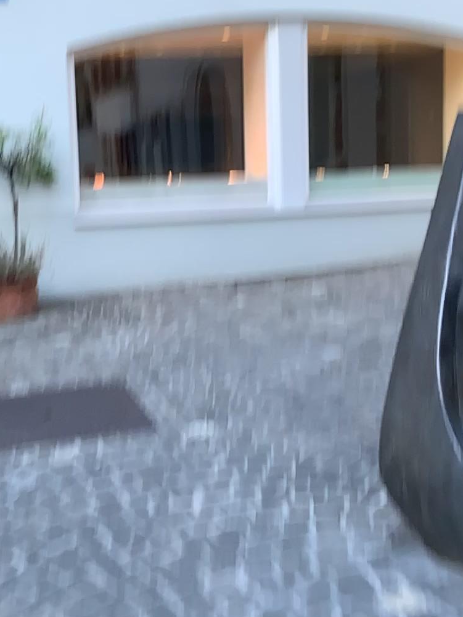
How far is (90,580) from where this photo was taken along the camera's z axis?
275cm

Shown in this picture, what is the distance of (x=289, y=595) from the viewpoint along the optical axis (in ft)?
8.57

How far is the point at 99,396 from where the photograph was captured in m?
4.22

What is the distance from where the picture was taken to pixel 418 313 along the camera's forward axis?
2.69 meters

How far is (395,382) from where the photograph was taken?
8.96ft

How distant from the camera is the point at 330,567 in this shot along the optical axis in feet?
8.92

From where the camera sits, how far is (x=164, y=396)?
14.3ft

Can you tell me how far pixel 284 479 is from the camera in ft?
11.1
